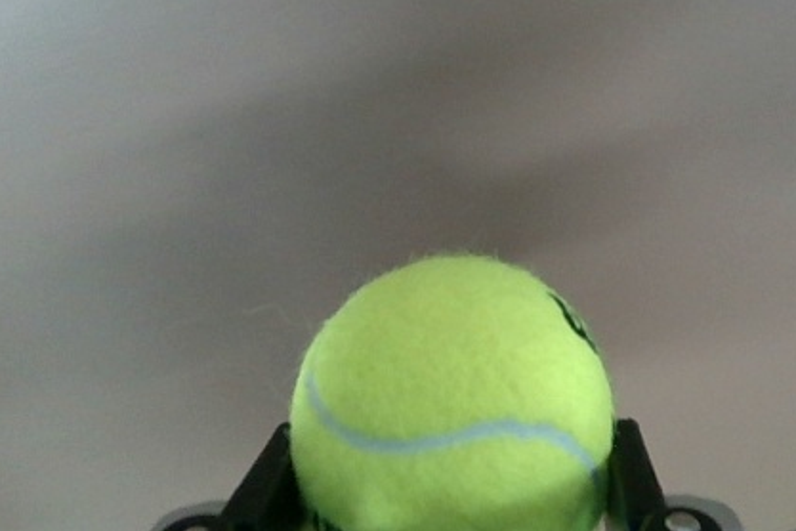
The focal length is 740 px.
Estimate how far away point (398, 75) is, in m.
0.249
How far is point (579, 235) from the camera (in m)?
0.276
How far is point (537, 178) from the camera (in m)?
0.265
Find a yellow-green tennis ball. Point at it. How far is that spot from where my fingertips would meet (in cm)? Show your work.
Where the fingertips would meet: at (458, 451), depth ≈ 16.4 cm
Yellow-green tennis ball: at (453, 407), depth ≈ 12.1 cm
Forward = object depth − fingertip depth = 12.1 − 16.4 = -4.3 cm
Right of the fingertips ≈ 0.2 cm
Down from the fingertips ≈ -2.3 cm
Straight-line distance = √(forward² + right² + down²) = √((-4.3)² + 0.2² + (-2.3)²) = 4.9 cm
